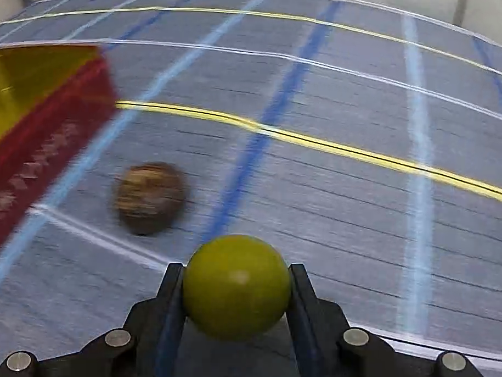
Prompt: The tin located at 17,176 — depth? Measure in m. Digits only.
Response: 0.167

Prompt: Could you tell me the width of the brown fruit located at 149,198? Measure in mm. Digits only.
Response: 38

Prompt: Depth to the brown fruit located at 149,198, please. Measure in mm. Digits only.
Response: 156

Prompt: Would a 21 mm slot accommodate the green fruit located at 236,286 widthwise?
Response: no

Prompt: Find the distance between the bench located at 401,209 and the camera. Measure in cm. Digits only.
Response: 16.9

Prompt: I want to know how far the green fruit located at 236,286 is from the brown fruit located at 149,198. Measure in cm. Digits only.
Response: 7.7

